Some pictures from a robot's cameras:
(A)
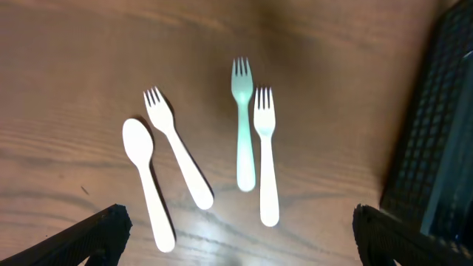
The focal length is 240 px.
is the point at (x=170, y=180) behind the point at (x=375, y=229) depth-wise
Yep.

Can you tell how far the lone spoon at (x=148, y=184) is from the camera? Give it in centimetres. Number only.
28.7

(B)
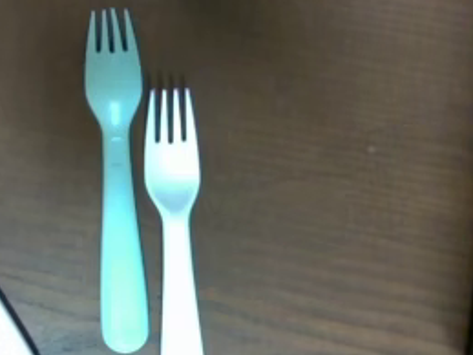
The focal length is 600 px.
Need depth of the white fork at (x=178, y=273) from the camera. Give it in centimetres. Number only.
27.6

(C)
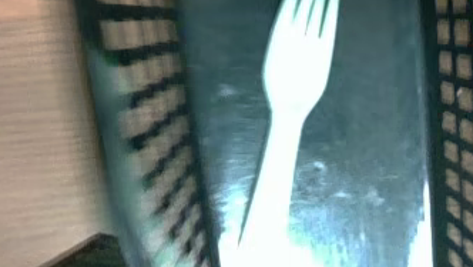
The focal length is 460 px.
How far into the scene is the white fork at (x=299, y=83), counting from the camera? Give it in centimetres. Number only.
19.8

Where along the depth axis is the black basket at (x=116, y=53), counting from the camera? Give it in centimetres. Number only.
13.3

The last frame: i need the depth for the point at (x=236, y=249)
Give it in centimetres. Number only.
21.7

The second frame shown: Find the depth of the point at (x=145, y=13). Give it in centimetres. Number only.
28.4

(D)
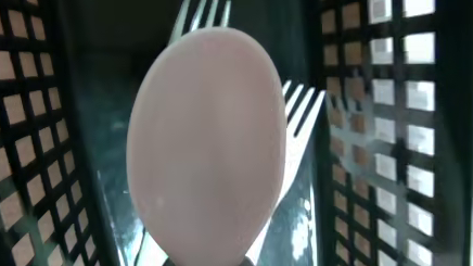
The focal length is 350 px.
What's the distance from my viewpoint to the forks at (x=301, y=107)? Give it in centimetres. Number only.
16.0

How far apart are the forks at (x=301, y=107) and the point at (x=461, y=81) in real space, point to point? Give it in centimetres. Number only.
7.5

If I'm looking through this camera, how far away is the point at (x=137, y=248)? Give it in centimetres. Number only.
16.1

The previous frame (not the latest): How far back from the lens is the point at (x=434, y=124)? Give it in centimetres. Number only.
19.6

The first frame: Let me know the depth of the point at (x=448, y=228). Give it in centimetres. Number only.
28.4

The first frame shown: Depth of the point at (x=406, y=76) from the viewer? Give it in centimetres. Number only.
29.8

